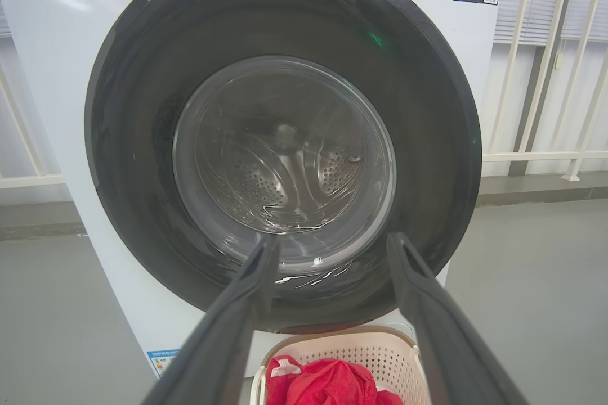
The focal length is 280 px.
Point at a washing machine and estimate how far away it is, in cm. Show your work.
Pixel: (251, 118)
Opposite edges: (69, 188), (477, 188)
Span in the image = 477 - 69 = 408 px
True span: about 52.9 cm
Depth = focal length * true span / span in the image = 280 * 52.9 / 408 = 36.3 cm
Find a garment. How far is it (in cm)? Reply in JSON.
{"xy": [331, 381], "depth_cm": 42.7}
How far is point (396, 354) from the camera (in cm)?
52.8
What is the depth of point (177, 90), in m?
0.32
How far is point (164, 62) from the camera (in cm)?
29.2
